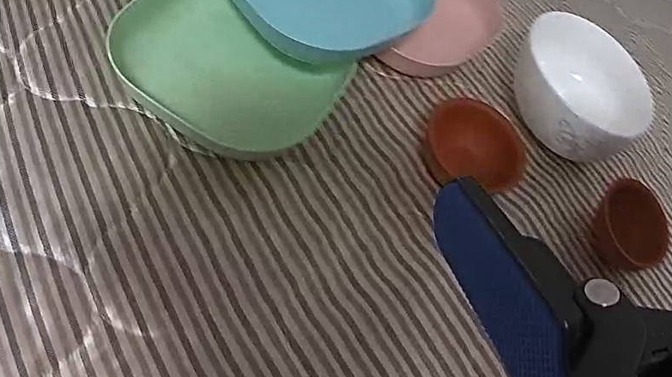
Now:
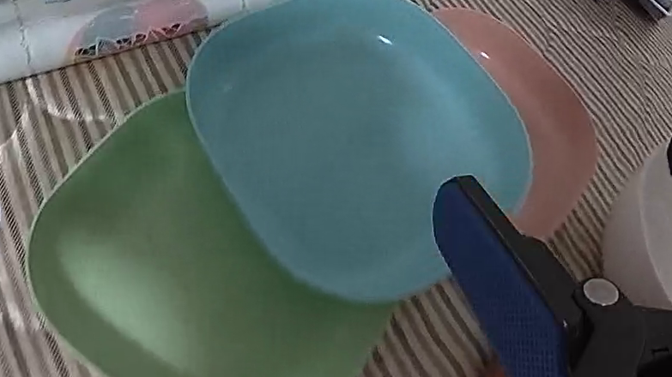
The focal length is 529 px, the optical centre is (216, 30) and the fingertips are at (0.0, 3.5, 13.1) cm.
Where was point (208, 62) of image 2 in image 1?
out of view
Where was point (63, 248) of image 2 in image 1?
[130, 44]
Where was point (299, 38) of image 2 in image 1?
out of view
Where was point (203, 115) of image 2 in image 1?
out of view
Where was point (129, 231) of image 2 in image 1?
[175, 31]
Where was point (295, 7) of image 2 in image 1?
out of view
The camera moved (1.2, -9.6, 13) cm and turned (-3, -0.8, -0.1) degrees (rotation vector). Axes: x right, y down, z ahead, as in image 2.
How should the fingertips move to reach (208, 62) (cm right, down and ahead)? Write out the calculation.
Match in image 1: out of view, so can't triangulate
Estimated depth: about 22.3 cm
Right of the camera = (x - centre x) * depth / focal length = (208 - 216) * 22.3 / 529 = -0.3 cm
Down from the camera = (y - centre y) * depth / focal length = (62 - 30) * 22.3 / 529 = 1.3 cm
From the fingertips = (right, down, depth) - fingertips = (-0.3, 1.3, 22.3) - (0.0, 3.5, 13.1) = (-0.3, -2.2, 9.2) cm
If I closed now, would that point be between the fingertips? no
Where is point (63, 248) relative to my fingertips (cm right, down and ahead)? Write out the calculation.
Match in image 1: (130, 44)
Lens distortion: too large to triangulate
Estimated depth: about 20.0 cm
Right of the camera: about -6.3 cm
Down from the camera: about 9.1 cm
From the fingertips = (right, down, depth) - fingertips = (-6.3, 9.1, 20.0) - (0.0, 3.5, 13.1) = (-6.3, 5.6, 6.9) cm
If I closed now, would that point be between the fingertips? no
